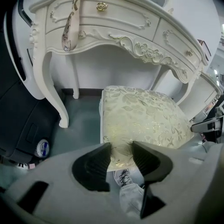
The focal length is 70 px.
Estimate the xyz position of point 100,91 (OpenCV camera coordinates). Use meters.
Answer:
(-0.139, -0.248, 0.787)

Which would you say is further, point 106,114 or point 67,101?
point 67,101

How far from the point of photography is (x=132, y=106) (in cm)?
15.1

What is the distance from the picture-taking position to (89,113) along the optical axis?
649 mm

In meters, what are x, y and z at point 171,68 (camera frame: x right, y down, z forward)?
(0.291, -0.221, 0.213)

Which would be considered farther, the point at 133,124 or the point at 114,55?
the point at 114,55

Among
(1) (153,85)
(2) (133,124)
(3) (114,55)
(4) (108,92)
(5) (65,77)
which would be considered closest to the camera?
(2) (133,124)

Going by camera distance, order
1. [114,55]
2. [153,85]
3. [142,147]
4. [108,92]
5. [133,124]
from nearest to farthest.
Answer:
[142,147] < [133,124] < [108,92] < [114,55] < [153,85]

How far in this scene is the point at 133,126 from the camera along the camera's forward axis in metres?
0.129

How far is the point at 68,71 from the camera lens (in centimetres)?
48.6

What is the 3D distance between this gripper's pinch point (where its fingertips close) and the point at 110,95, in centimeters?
11.2

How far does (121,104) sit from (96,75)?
634 mm

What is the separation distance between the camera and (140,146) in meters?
0.085

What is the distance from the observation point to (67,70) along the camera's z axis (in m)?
0.488

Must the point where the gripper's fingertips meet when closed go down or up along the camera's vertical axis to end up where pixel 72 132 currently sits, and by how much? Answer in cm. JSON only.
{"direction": "down", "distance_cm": 11.9}

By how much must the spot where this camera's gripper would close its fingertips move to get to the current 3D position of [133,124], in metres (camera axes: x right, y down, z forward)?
(0.023, -0.025, 0.022)

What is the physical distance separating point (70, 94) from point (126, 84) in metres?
0.708

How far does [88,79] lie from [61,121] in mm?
487

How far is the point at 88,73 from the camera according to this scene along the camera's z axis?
0.612 m

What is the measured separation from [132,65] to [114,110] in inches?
25.81

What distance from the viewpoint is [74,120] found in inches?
22.57

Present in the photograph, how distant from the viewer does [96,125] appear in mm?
582

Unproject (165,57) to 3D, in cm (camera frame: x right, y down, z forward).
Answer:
(22.6, -24.3, 18.0)

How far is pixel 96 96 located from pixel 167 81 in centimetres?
101.2

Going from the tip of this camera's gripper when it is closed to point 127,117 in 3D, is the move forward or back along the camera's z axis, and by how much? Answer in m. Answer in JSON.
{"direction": "forward", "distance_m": 0.028}

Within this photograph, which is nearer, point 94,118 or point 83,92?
point 94,118

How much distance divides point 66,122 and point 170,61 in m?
0.768
